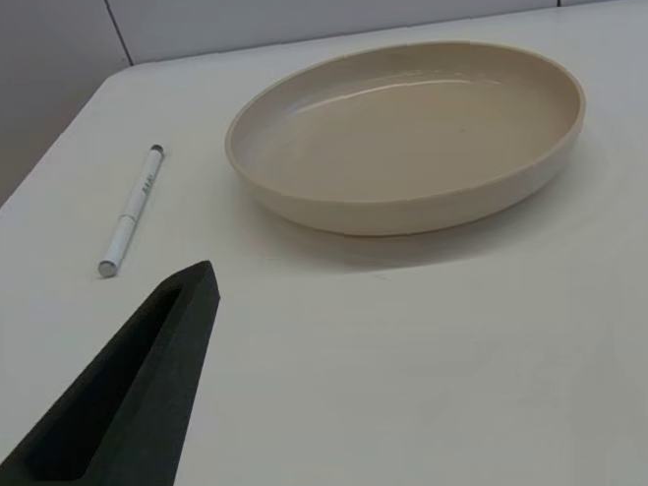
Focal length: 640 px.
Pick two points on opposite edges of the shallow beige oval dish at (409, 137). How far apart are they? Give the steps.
Physical span ≈ 20.3 cm
Edges: (230, 161), (582, 117)
Span in the image = √((582 - 230)² + (161 - 117)²) = 355 px
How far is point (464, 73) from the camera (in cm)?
45.1
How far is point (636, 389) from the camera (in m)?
0.244
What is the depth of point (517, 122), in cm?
40.4
